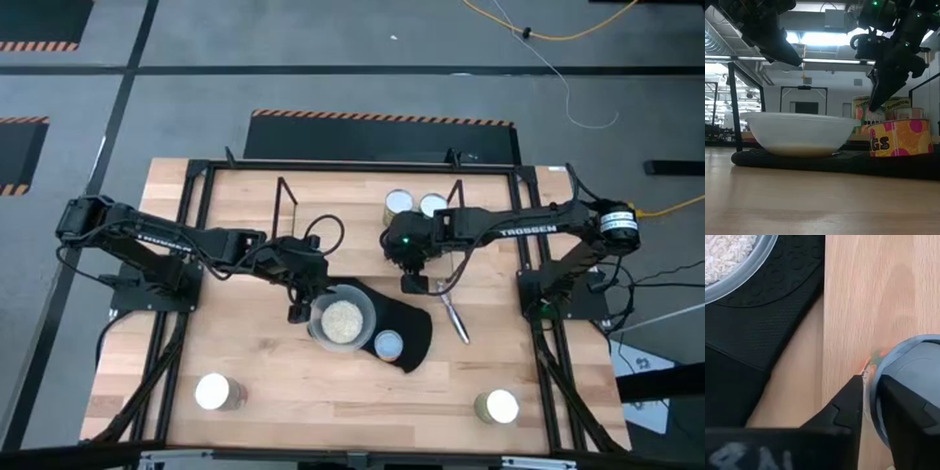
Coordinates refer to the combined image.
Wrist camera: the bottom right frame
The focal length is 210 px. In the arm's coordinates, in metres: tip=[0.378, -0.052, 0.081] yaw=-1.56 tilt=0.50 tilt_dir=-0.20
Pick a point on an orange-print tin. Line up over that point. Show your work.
Orange-print tin: at (931, 388)
Spot straight below the gripper: (872, 388)
Gap right in the image ~ 0.030 m
Gap up in the image ~ 0.000 m
Image right, in the arm's axes = (cos(yaw), sin(yaw)) = (cos(-1.56), sin(-1.56)) = (0.011, -1.000)
Image up, in the arm's axes = (-sin(yaw), cos(yaw)) = (1.000, 0.011)
Move = gap right * image right + gap up * image up = 0.030 * (0.011, -1.000) + 0.000 * (1.000, 0.011) = (0.000, -0.030) m
Goal = tip + move = (0.378, -0.052) + (0.000, -0.030) = (0.378, -0.082) m
Length of the move = sqrt(0.000**2 + (-0.030)**2) = 0.030 m
Lined up before the move (within 0.02 m)? 0.030 >= 0.02, so no
